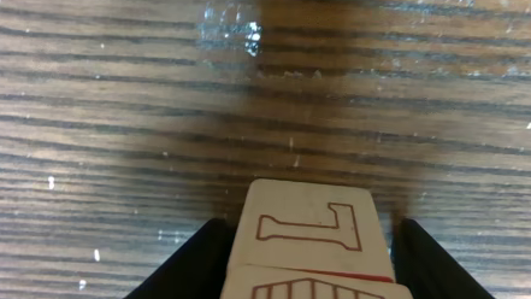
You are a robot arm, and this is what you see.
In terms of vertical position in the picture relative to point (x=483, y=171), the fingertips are further down.
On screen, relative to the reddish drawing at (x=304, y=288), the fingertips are higher.
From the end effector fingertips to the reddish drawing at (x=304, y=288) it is 3.3 centimetres.
